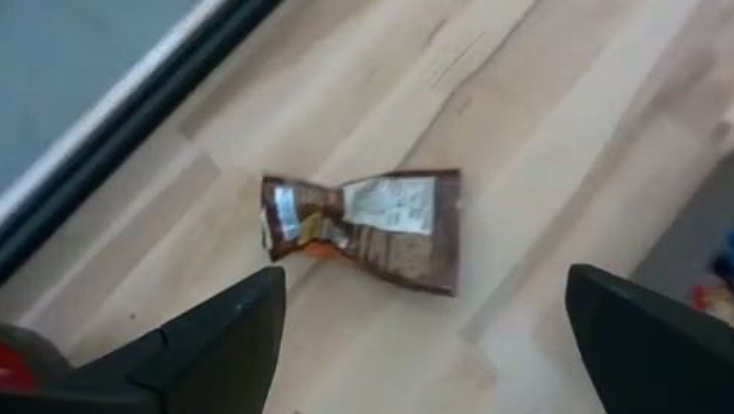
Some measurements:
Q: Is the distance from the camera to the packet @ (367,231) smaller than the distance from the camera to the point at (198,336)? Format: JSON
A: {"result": false}
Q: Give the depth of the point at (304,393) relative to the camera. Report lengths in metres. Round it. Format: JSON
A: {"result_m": 0.29}
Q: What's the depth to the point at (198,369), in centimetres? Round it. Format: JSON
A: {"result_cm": 7}
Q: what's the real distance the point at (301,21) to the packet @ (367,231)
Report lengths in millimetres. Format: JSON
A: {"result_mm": 152}
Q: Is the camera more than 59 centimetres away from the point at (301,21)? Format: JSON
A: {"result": false}
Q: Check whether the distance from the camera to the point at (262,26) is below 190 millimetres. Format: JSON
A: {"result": false}
